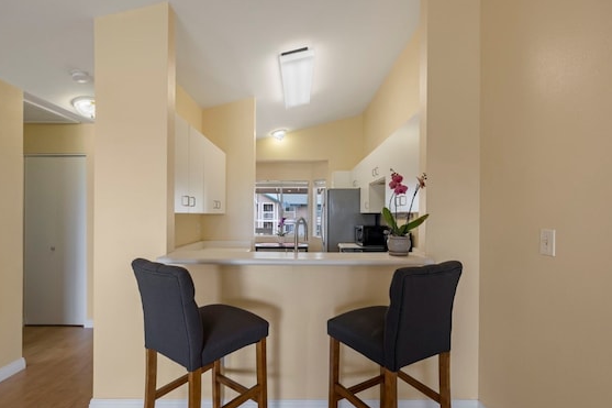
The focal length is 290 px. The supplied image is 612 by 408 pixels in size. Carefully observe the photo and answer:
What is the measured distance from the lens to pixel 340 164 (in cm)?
519

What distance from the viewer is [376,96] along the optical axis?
4185 mm

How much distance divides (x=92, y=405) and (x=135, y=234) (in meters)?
1.12

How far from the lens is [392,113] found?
3.40 meters

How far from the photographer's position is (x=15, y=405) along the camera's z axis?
1.88 m

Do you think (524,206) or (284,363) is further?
(284,363)

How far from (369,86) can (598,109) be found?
2.96m

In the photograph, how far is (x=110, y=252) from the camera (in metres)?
1.79

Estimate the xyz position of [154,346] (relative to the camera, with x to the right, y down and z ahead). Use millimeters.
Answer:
(-739, 696, 1373)

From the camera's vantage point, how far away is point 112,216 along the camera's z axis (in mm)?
1802

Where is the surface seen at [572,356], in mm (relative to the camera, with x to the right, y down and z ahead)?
(1118, 642, 1214)

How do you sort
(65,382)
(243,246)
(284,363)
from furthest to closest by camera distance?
(243,246), (65,382), (284,363)

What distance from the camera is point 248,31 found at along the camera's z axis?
2.16 metres

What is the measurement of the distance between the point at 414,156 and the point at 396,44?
1.38m

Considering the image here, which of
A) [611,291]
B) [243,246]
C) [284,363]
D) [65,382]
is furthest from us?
[243,246]

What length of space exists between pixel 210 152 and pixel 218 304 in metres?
1.69

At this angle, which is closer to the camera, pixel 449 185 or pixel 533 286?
pixel 533 286

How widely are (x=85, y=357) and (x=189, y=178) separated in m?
1.94

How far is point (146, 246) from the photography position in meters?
1.80

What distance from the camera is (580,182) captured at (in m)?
1.20

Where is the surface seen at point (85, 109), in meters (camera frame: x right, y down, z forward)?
(-2.05, -0.87, 2.69)

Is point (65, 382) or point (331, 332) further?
point (65, 382)

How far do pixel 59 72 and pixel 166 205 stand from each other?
1.49 metres
